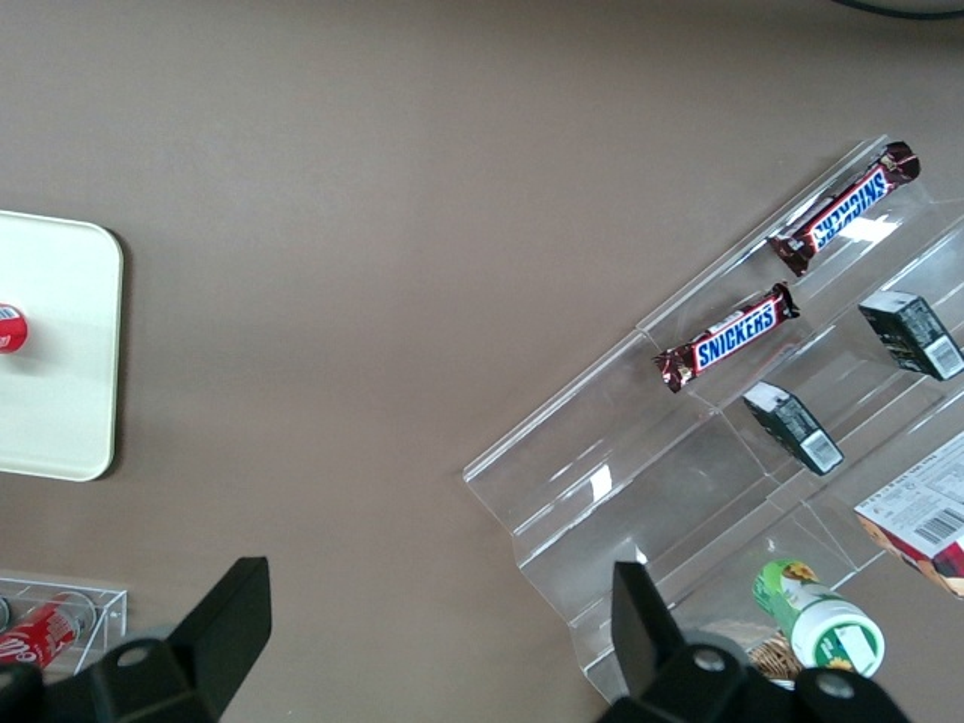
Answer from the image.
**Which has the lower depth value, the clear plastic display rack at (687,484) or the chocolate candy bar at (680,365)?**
the chocolate candy bar

